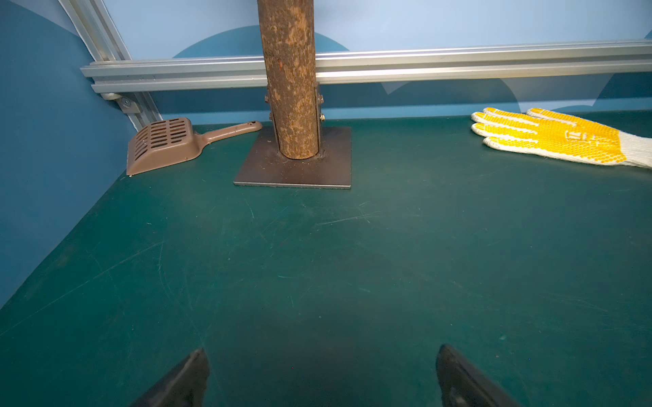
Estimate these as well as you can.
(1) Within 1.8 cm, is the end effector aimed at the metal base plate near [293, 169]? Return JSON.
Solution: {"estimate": false}
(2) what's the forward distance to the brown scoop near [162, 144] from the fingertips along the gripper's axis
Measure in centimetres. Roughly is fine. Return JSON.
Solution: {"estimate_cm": 26}
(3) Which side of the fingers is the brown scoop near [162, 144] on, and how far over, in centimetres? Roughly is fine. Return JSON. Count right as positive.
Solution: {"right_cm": -22}
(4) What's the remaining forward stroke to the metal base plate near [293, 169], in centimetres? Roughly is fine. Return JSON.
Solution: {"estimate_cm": 22}
